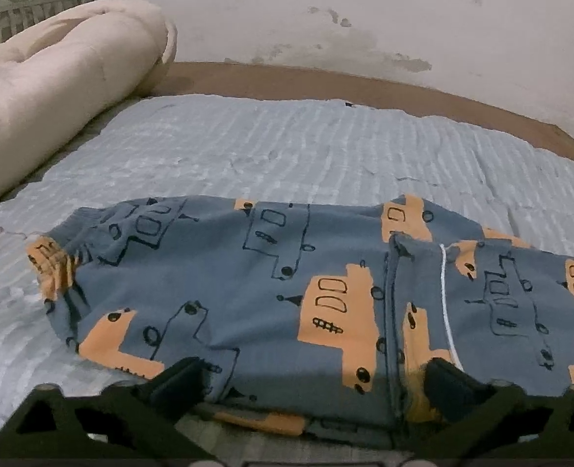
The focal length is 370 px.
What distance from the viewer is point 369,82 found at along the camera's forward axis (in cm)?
116.9

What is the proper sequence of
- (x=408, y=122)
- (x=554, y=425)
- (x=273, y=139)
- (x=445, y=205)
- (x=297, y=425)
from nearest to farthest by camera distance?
(x=554, y=425) < (x=297, y=425) < (x=445, y=205) < (x=273, y=139) < (x=408, y=122)

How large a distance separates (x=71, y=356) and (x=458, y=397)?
6.77 inches

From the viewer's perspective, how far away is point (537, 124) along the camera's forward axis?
1.072 meters

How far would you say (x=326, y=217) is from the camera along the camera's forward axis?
263 mm

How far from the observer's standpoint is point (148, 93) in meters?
0.863

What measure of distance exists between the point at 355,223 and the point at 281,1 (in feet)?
4.373

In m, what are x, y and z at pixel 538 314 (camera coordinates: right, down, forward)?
(0.163, 0.048, 0.191)

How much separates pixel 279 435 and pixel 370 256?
0.454 ft

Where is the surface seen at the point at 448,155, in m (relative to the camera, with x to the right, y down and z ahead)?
(0.218, -0.111, 0.457)

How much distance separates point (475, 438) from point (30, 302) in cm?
26.2

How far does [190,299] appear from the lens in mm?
192

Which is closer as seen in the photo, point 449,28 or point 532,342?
point 532,342

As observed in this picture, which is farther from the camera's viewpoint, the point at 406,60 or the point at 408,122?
the point at 406,60

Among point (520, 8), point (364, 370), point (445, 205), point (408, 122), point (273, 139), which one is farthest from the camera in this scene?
point (520, 8)

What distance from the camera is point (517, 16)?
3.302 ft

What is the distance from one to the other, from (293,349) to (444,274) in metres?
0.107

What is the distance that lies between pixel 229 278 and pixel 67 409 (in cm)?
14.6

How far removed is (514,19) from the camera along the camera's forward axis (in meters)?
1.017

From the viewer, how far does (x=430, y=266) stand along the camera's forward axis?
21.1cm

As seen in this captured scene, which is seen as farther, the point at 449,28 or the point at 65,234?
the point at 449,28

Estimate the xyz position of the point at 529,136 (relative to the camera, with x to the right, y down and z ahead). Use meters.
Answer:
(0.717, -0.317, 0.893)

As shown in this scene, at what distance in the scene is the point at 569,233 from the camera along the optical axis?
311mm
